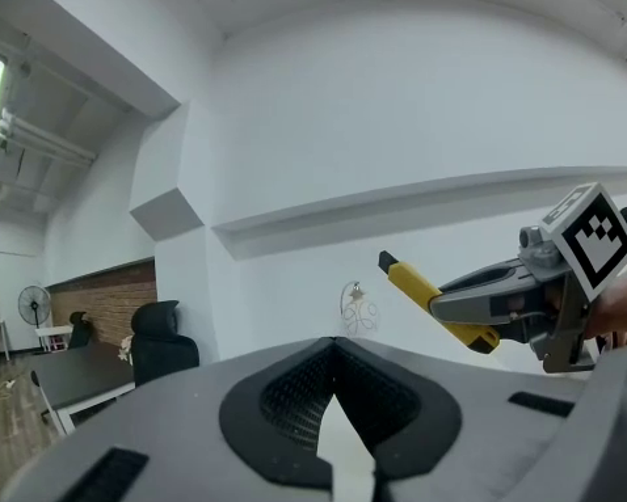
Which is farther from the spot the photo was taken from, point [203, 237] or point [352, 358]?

point [203, 237]

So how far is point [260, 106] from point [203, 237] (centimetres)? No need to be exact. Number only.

71

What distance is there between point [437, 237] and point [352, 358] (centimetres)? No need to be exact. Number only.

82

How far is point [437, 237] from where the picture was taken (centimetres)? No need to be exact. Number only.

73

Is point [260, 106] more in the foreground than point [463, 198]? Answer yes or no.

no

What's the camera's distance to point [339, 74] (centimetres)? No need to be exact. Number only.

76

